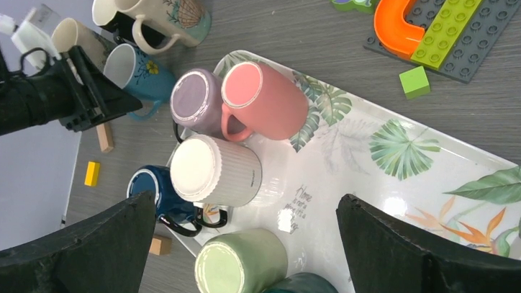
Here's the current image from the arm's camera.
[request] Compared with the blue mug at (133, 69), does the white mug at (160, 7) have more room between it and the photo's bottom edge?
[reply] yes
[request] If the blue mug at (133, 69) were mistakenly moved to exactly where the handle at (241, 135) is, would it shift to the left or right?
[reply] right
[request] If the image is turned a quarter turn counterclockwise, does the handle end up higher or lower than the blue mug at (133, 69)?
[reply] higher
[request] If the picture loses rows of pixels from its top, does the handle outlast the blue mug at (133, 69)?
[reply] yes
